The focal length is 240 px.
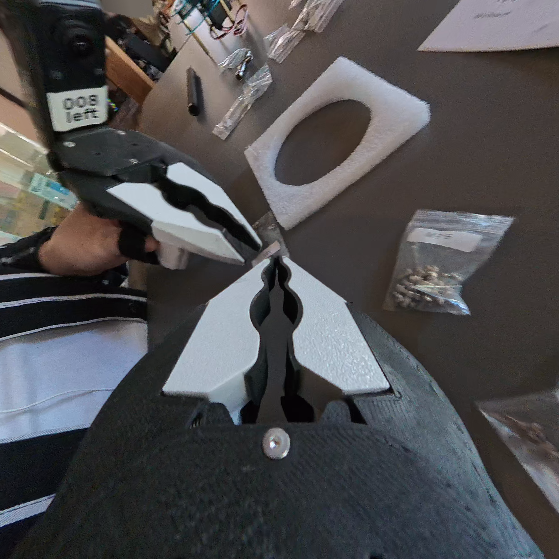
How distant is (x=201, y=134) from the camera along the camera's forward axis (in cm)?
35.2

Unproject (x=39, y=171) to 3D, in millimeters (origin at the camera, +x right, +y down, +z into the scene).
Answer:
(-2847, -1276, 2797)

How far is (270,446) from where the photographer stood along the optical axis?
5.2cm

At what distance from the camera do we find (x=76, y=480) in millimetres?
48

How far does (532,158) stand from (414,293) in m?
0.086

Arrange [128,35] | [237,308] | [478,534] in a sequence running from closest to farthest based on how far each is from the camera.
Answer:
[478,534] < [237,308] < [128,35]

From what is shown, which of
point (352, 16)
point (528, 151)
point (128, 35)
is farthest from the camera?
point (128, 35)

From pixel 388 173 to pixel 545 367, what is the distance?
0.127 metres

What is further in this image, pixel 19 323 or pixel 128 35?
pixel 128 35

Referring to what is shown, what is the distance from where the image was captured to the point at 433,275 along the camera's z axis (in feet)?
0.385

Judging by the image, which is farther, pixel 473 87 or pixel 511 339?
pixel 473 87

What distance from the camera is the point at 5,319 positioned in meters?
0.188

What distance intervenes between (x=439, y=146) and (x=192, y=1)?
48.1 centimetres

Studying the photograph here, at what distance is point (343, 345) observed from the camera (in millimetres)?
77

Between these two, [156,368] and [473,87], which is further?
[473,87]

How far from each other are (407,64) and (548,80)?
9.2 centimetres

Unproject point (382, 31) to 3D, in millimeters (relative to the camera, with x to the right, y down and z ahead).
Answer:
(89, -215, 205)

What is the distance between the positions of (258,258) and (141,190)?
0.097m

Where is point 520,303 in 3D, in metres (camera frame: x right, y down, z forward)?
(0.103, 0.010, 0.102)

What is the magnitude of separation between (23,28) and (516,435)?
0.947ft

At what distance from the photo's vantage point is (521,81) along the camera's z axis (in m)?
0.129

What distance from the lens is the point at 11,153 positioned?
2633 mm

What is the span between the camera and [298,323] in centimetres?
8.6
